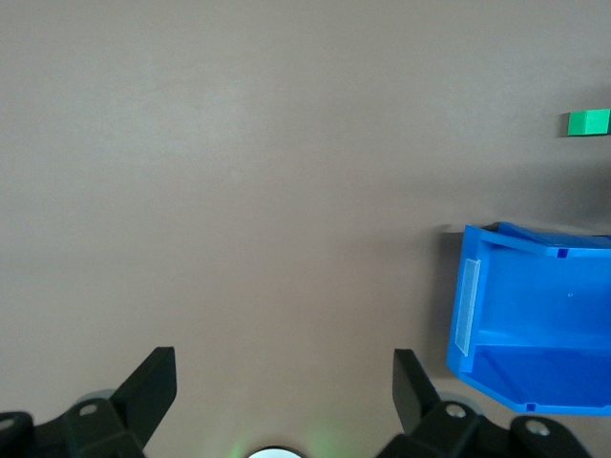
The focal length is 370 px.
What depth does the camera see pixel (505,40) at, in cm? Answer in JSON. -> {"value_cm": 53.2}
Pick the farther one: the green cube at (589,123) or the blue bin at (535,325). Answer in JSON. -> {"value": "blue bin"}
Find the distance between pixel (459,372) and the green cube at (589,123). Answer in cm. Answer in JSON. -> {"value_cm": 41.3}
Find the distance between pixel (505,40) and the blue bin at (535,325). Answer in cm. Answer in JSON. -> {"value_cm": 46.0}
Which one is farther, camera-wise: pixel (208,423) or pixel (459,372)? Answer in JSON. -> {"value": "pixel (208,423)"}
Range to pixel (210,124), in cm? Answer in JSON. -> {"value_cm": 56.9}
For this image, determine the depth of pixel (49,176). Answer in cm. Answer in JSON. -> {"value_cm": 59.4}
